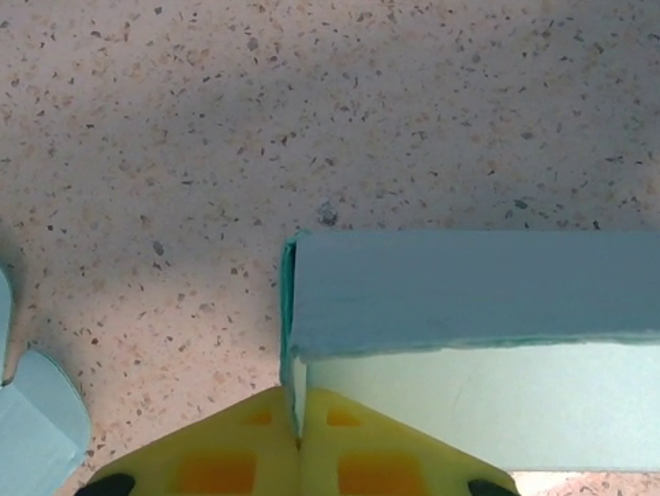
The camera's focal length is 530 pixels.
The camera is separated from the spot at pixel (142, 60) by 7.7 in.
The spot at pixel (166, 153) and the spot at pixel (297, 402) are 5.5 in apart.
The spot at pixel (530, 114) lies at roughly 8.1 in from the camera.
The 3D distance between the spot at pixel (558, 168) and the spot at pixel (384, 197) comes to 2.6 in.
